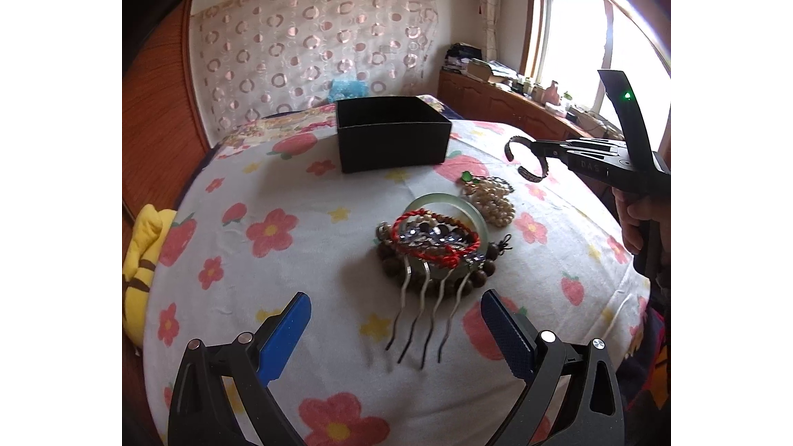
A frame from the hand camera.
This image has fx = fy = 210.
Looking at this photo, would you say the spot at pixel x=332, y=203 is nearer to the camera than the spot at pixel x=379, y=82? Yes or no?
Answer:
yes
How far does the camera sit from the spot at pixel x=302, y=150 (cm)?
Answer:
26.5 centimeters
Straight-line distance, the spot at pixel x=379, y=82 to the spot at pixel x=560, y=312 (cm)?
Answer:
219.7 centimeters
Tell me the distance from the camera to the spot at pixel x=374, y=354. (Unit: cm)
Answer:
11.4 centimeters
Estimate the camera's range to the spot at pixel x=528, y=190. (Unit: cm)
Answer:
23.4 centimeters
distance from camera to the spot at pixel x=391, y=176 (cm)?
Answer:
22.7 centimeters
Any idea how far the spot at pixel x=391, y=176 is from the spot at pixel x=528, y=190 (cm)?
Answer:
17.9 centimeters
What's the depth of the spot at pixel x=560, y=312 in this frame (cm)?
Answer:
13.0 centimeters
